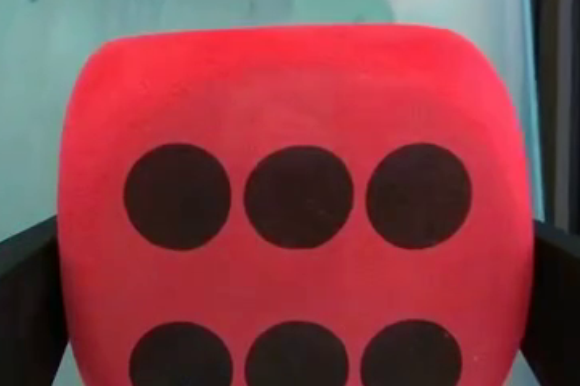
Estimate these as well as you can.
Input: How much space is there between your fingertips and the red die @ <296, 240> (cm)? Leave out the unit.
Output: 2.7
